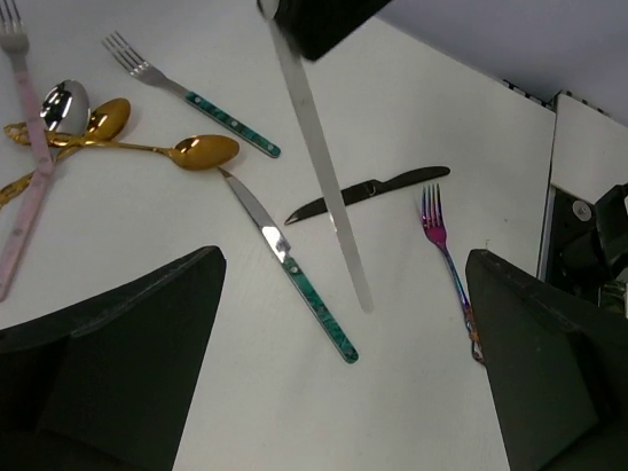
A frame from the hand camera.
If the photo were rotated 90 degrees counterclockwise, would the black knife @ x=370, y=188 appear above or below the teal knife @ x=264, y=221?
Above
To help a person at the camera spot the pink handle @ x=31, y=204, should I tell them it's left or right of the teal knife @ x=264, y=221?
Left
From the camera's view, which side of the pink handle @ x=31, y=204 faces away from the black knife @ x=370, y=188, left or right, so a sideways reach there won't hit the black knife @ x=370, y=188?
Left
